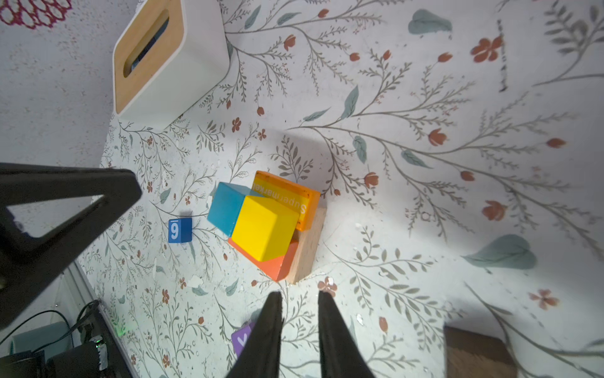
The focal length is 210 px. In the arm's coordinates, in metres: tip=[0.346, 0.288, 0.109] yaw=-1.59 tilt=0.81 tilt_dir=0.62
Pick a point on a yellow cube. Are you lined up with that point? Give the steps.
Yellow cube: pixel (264, 229)
Where the gripper would land, going straight down: (357, 265)
Error right in the image ≈ -0.034 m
Error up in the image ≈ 0.029 m
Image right, in the arm's axes = (cos(yaw), sin(yaw)) = (cos(-1.59), sin(-1.59)) = (-0.019, -1.000)
Image up, in the arm's axes = (-sin(yaw), cos(yaw)) = (1.000, -0.019)
Move = error right × image right + error up × image up = -0.034 × (-0.019, -1.000) + 0.029 × (1.000, -0.019) = (0.030, 0.033) m
New position = tip + move = (0.346, 0.288) + (0.030, 0.033) = (0.376, 0.321) m
Distance to move = √(0.030² + 0.033²) = 0.045 m
Lined up (within 0.02 m)? 0.045 ≥ 0.02, so no
